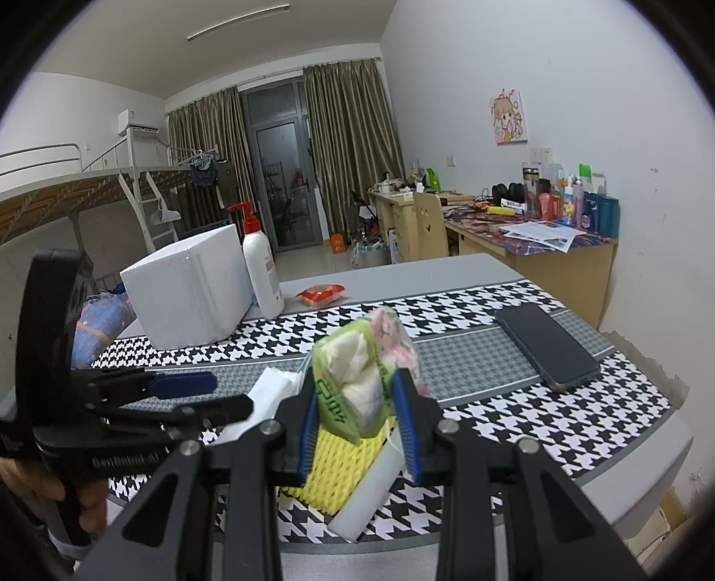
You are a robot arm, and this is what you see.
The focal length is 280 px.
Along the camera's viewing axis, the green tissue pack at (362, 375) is 11.0 centimeters out.
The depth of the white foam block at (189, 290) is 34.7 centimeters.
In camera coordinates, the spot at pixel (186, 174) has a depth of 247.9 centimeters.
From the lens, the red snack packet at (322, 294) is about 44.9 centimeters away.
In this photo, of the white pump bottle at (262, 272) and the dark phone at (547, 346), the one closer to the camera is the dark phone.
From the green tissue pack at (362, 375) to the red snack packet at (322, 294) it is 34.7 centimeters.
